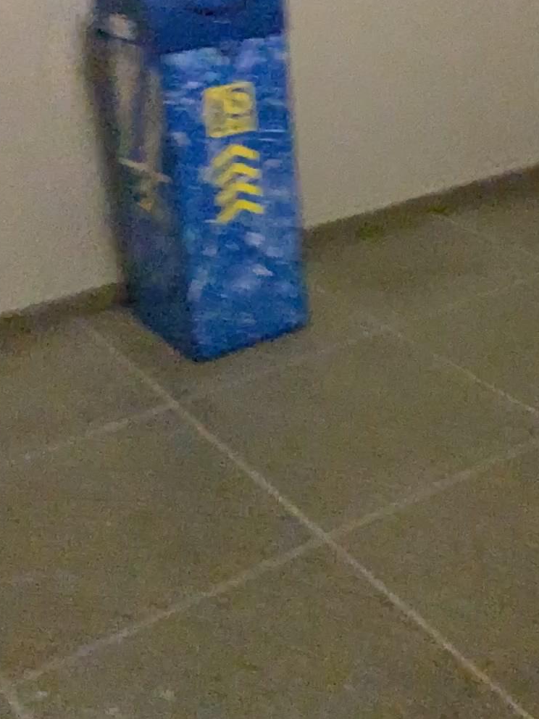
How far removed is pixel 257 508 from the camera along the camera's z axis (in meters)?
2.53

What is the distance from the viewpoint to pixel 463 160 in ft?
13.0

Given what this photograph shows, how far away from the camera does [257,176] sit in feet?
10.2

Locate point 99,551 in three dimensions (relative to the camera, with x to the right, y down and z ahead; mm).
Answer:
(-347, 392, 2443)

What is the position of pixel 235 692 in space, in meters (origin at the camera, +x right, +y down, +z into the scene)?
(-0.06, 0.57, 2.04)

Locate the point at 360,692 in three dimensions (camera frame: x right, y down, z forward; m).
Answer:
(0.16, 0.56, 2.00)

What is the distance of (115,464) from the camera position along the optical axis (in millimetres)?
2732

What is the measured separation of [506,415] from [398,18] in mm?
1557

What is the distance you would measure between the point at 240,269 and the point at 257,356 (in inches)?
9.6

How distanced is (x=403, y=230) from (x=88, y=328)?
1137 mm

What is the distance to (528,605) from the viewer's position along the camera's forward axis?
2.15m

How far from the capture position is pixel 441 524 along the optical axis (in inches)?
94.7

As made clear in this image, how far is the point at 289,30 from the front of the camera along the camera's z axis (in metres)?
3.54

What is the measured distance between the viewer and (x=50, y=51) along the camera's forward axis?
3206 mm

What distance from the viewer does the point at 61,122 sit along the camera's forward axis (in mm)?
3286
